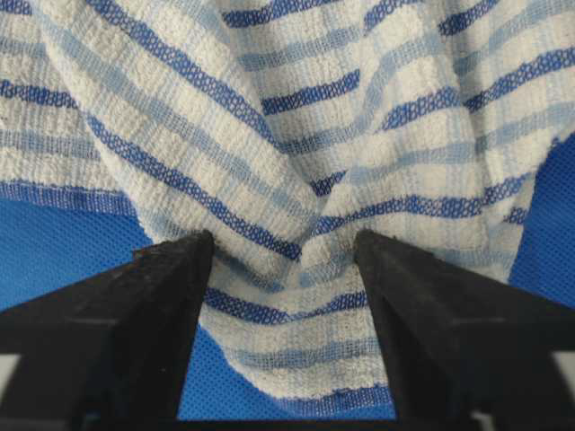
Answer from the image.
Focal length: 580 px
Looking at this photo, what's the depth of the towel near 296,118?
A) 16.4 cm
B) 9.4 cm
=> A)
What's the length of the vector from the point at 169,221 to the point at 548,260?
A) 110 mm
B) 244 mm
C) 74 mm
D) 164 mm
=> A)
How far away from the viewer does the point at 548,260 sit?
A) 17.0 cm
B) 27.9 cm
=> A)
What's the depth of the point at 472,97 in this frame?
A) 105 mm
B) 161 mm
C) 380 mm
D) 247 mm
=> B)
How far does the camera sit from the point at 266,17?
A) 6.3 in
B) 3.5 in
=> A)
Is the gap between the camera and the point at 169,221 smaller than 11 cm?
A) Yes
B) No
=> B)
